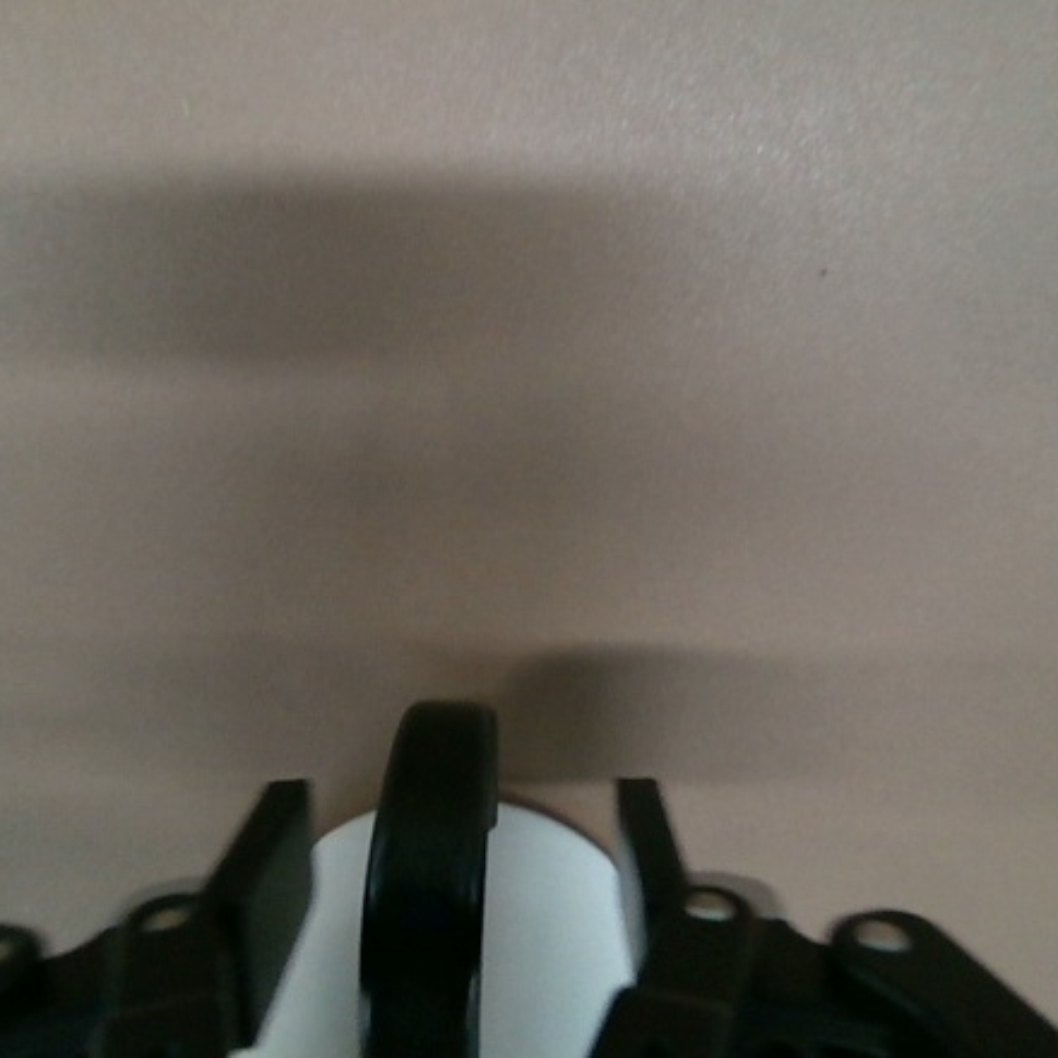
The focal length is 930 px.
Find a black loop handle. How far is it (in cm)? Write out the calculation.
Position in the image: (434, 854)
Edges: (367, 875), (485, 885)
Apparent size = √((485 − 367)² + (885 − 875)²) = 118 px
Physical size ≈ 1.7 cm
Distance from the camera = focal length × physical size / apparent size = 930 × 1.7 / 118 = 13.4 cm
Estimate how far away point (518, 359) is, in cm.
16.6
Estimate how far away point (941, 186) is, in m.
0.155
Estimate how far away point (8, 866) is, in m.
0.200
